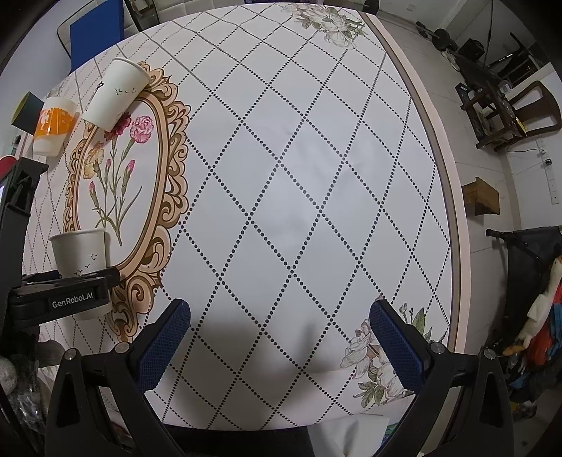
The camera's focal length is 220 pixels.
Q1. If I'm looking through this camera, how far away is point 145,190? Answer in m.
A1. ~0.200 m

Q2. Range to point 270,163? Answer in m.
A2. ~0.207 m

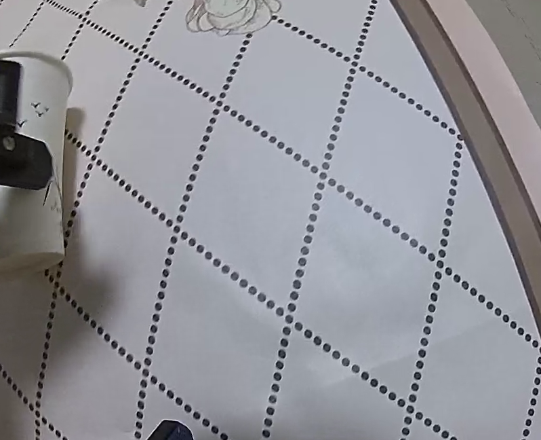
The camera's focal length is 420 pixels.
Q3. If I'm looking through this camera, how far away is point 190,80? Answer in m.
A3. ~0.205 m

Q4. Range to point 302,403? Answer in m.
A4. ~0.159 m

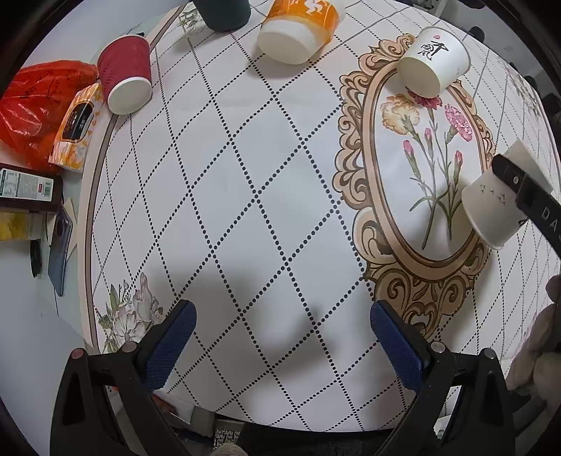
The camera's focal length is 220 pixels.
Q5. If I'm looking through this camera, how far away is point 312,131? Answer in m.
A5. ~0.174 m

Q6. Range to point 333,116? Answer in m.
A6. ~0.171 m

